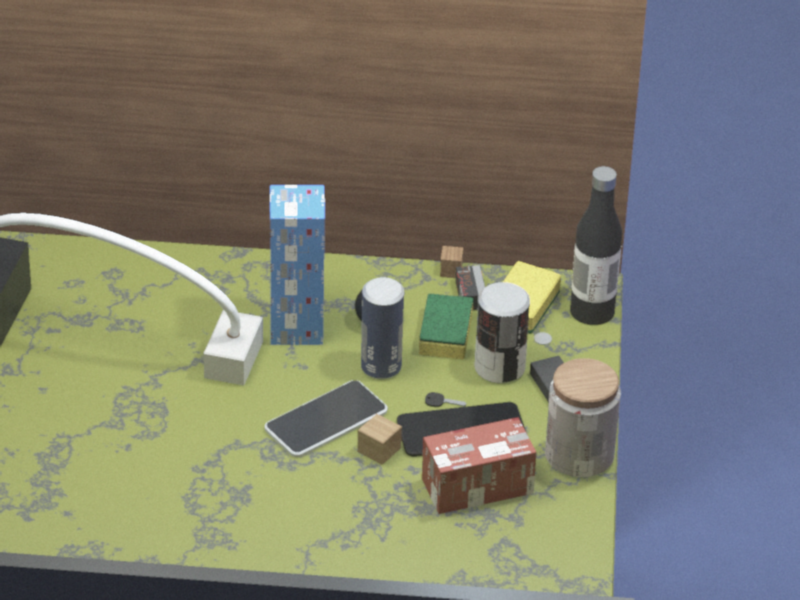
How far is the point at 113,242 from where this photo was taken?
378.3 centimetres

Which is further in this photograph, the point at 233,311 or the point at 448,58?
the point at 448,58

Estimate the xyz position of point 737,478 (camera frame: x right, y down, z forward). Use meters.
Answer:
(0.561, 0.297, 4.995)

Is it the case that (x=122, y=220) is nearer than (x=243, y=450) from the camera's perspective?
No

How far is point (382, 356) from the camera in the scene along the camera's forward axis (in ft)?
12.63

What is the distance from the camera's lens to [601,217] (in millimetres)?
3869

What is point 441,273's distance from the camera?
4035mm

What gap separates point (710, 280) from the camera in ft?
17.66

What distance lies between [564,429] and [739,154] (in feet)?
6.77

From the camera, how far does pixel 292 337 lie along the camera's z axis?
391.7 centimetres

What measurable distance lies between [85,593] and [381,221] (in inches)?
50.68

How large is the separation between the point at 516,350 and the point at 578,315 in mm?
159

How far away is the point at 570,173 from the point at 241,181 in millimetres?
484

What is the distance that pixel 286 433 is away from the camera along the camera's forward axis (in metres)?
3.79

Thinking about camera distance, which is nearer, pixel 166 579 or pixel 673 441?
pixel 166 579

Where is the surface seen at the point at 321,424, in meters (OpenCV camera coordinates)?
(-0.099, 0.157, 3.800)

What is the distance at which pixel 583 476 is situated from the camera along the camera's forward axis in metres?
3.74
